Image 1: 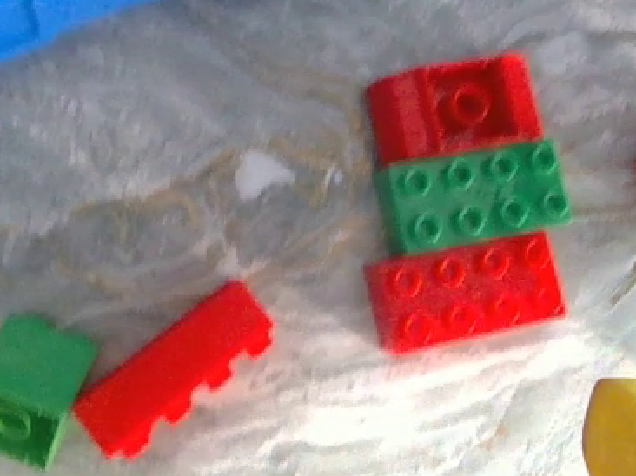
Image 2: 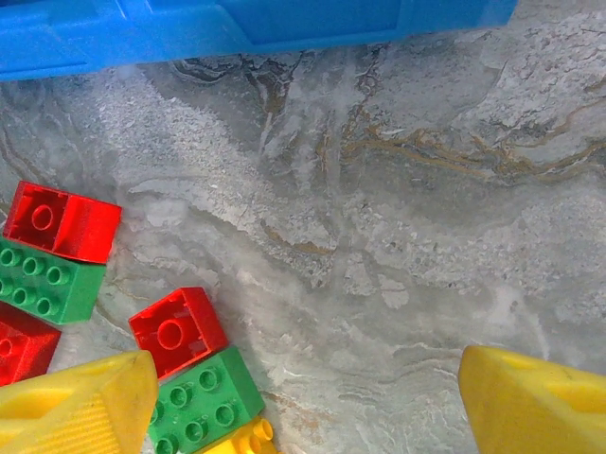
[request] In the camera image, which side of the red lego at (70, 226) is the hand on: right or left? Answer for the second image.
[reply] Right.
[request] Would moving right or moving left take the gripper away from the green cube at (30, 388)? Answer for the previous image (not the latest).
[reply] Right.
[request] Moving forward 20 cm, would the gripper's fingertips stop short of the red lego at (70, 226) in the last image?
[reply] No.
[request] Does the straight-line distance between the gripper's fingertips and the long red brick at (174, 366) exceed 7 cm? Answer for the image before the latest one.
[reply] Yes.
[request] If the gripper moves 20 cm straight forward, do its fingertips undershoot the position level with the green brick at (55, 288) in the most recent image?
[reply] No.
